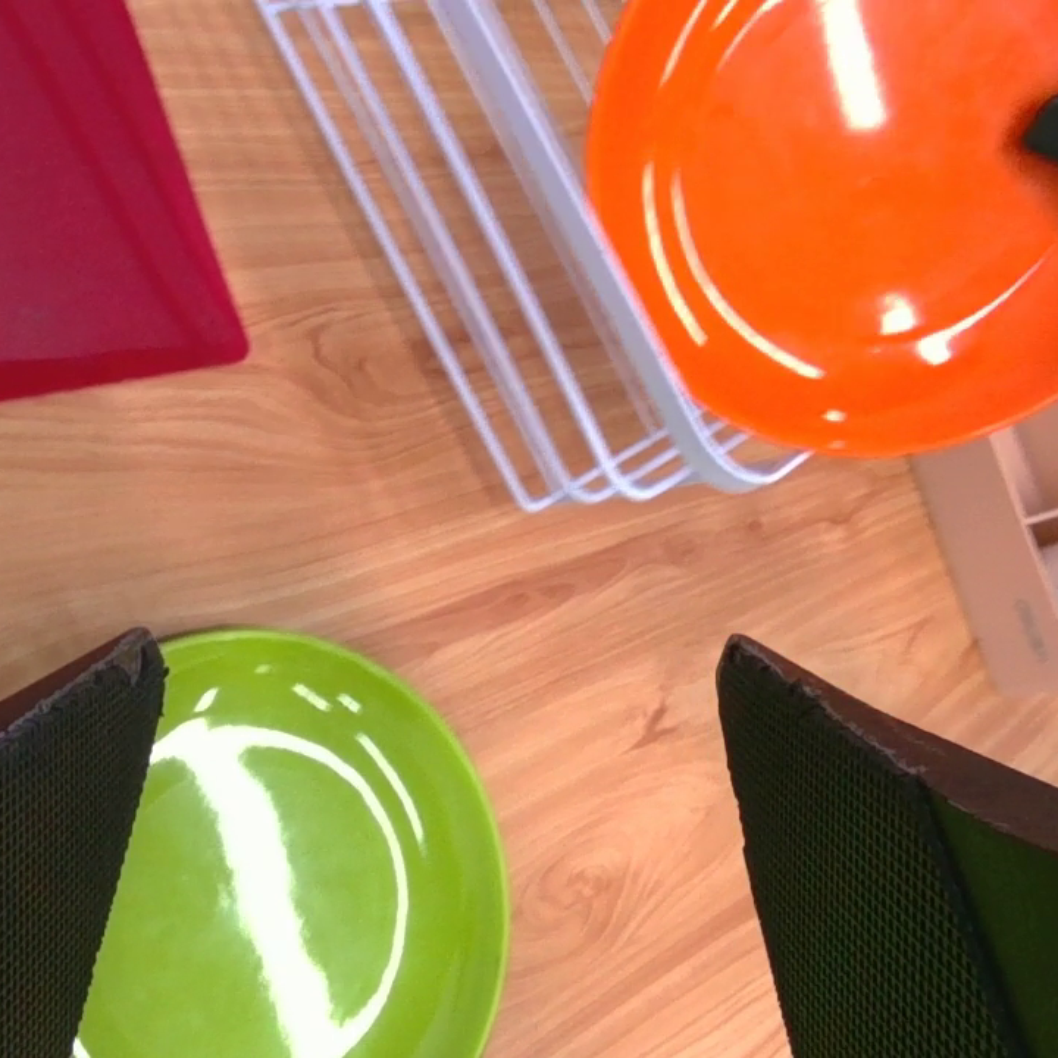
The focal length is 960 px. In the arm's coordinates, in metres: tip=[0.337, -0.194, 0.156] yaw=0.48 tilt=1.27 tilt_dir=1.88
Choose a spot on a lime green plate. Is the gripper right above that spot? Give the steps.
Lime green plate: at (306, 923)
Spot straight below the gripper: (197, 754)
Error right in the picture ≈ 0.036 m
Error up in the picture ≈ -0.045 m
Picture right, in the arm's axes = (cos(yaw), sin(yaw)) = (cos(0.48), sin(0.48)) = (0.887, 0.462)
Picture up, in the arm's axes = (-sin(yaw), cos(yaw)) = (-0.462, 0.887)
Move = error right × picture right + error up × picture up = 0.036 × (0.887, 0.462) + (-0.045) × (-0.462, 0.887) = (0.053, -0.023) m
New position = tip + move = (0.337, -0.194) + (0.053, -0.023) = (0.390, -0.217) m
Distance to move = √(0.053² + (-0.023)²) = 0.058 m
Lined up (within 0.02 m)? 0.058 ≥ 0.02, so no
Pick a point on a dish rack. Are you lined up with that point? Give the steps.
Dish rack: at (444, 83)
Spot straight below the gripper: (197, 754)
Error right in the picture ≈ 0.074 m
Error up in the picture ≈ 0.275 m
Picture right, in the arm's axes = (cos(yaw), sin(yaw)) = (cos(0.48), sin(0.48)) = (0.887, 0.462)
Picture up, in the arm's axes = (-sin(yaw), cos(yaw)) = (-0.462, 0.887)
Move = error right × picture right + error up × picture up = 0.074 × (0.887, 0.462) + 0.275 × (-0.462, 0.887) = (-0.061, 0.278) m
New position = tip + move = (0.337, -0.194) + (-0.061, 0.278) = (0.276, 0.084) m
Distance to move = √((-0.061)² + 0.278²) = 0.285 m
Lined up (within 0.02 m)? 0.285 ≥ 0.02, so no
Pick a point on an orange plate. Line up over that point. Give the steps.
Orange plate: at (894, 281)
Spot straight below the gripper: (197, 754)
Error right in the picture ≈ 0.126 m
Error up in the picture ≈ 0.110 m
Picture right, in the arm's axes = (cos(yaw), sin(yaw)) = (cos(0.48), sin(0.48)) = (0.887, 0.462)
Picture up, in the arm's axes = (-sin(yaw), cos(yaw)) = (-0.462, 0.887)
Move = error right × picture right + error up × picture up = 0.126 × (0.887, 0.462) + 0.110 × (-0.462, 0.887) = (0.061, 0.156) m
New position = tip + move = (0.337, -0.194) + (0.061, 0.156) = (0.398, -0.038) m
Distance to move = √(0.061² + 0.156²) = 0.168 m
Lined up before moving (within 0.02 m)? 0.168 ≥ 0.02, so no
